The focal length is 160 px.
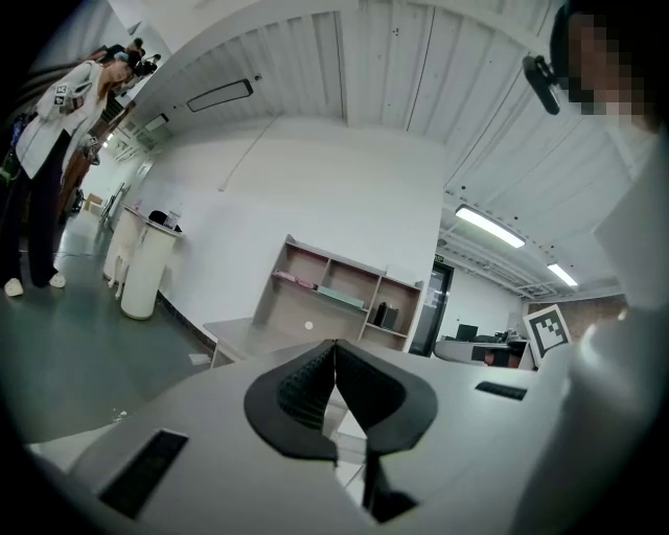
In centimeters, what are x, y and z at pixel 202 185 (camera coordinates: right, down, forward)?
(-146.6, -89.8, 135.4)

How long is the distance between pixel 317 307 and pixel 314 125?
6.065 feet

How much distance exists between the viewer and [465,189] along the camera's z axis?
1636mm

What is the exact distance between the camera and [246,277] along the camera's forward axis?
3.505 feet

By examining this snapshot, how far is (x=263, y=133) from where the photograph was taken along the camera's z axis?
1.443 metres

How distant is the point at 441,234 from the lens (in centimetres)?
254.1

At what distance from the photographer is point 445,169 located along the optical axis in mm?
1532

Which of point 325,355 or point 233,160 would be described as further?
point 233,160

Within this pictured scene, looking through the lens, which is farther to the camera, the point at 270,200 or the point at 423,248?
the point at 270,200

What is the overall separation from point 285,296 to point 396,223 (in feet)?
3.026

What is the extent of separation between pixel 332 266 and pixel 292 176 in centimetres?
88.3

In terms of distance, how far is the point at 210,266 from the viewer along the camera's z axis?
1117 mm

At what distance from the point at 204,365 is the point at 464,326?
164.77 inches

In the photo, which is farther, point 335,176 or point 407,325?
point 335,176

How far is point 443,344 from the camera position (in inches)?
7.15

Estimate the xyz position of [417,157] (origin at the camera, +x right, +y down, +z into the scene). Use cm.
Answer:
(78.2, -100.6, 119.3)

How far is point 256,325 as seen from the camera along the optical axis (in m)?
0.876

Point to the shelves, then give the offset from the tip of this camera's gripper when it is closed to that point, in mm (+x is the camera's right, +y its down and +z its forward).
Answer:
[336, 298], offset (7, 120, 709)
